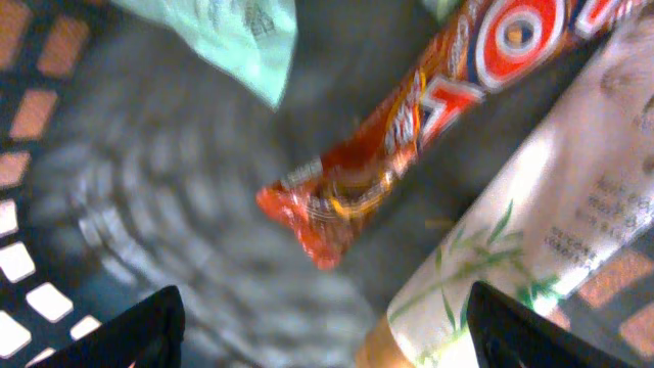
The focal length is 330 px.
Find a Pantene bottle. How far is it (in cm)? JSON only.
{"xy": [564, 208], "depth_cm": 10.8}
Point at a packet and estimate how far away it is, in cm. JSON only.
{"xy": [505, 35], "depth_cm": 9.8}
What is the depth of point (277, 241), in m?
0.172
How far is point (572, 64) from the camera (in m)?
0.129
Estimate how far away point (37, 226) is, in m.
0.179
